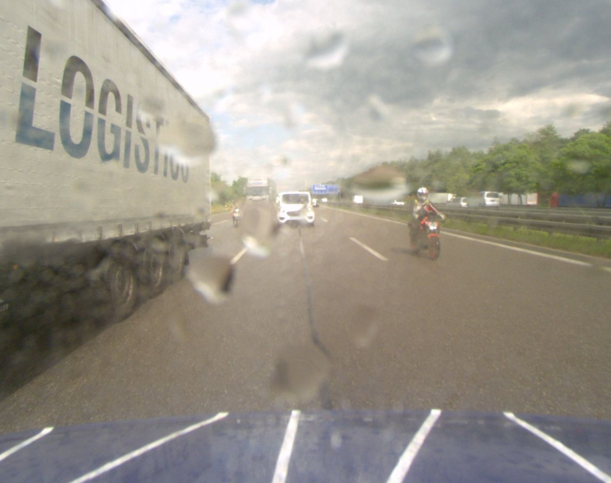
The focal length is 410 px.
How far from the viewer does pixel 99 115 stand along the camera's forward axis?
470 centimetres

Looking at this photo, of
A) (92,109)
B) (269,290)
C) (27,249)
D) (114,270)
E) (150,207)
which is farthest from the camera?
(269,290)

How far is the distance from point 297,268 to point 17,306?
18.0 feet

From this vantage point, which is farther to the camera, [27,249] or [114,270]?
[114,270]

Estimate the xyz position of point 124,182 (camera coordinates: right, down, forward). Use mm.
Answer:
(-2367, -773, 5269)

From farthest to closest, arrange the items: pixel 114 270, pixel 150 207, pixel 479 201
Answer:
pixel 479 201 > pixel 150 207 > pixel 114 270

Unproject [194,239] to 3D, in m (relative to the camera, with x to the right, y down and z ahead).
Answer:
(-2.57, -0.06, 9.42)

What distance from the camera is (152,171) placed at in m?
6.38

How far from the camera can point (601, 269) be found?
31.7 feet

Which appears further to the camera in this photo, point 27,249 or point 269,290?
point 269,290

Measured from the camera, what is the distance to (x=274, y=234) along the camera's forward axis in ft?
63.4

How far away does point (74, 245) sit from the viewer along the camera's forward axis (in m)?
4.07

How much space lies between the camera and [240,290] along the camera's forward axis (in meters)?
7.76

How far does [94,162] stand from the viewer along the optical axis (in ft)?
14.5

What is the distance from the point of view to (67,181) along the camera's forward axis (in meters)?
3.94

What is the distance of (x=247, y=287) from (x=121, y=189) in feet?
11.2

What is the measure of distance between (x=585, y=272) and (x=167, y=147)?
8.48 meters

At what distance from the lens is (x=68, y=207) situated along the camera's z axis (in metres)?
3.97

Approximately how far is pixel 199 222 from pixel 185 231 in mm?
1228

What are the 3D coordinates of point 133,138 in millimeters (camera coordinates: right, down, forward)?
(-2367, -1407, 5504)

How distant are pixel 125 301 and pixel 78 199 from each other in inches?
77.6

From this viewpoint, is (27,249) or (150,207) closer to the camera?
(27,249)

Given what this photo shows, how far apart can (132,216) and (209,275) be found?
4051 millimetres
